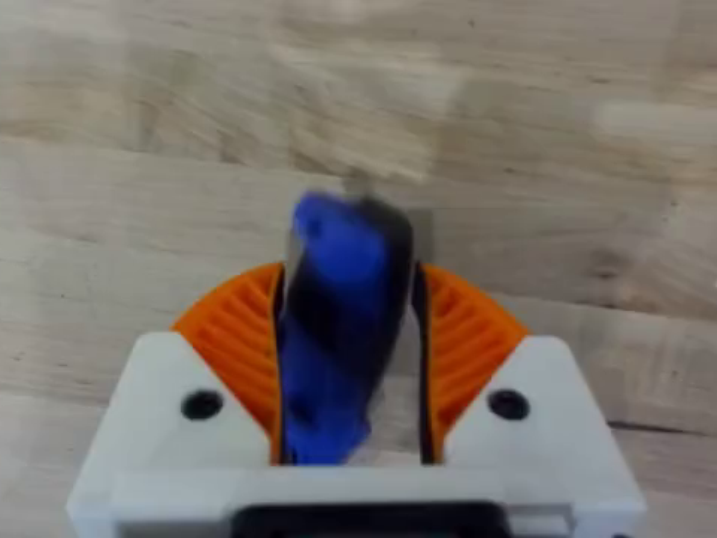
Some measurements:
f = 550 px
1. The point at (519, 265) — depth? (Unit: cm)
25.9cm
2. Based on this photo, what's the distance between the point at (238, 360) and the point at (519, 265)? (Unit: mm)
167mm
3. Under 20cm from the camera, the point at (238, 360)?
Yes
